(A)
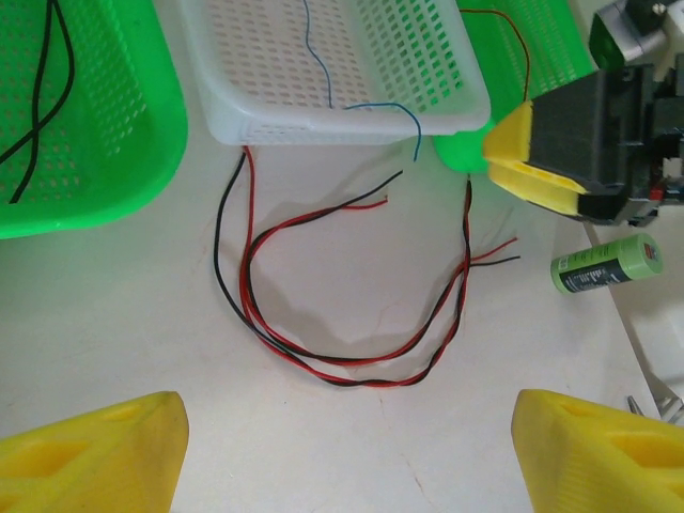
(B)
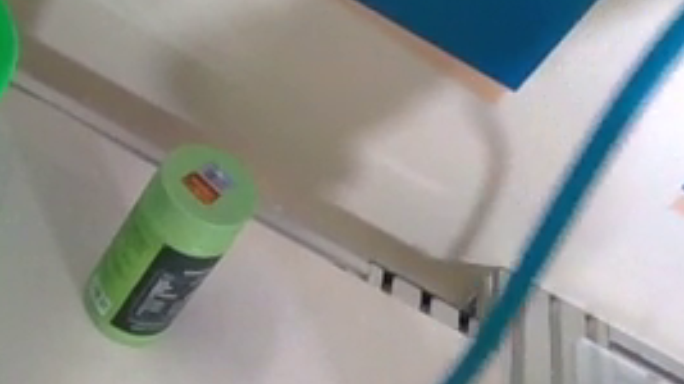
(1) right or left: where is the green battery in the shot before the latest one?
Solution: right
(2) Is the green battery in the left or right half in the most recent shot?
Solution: left
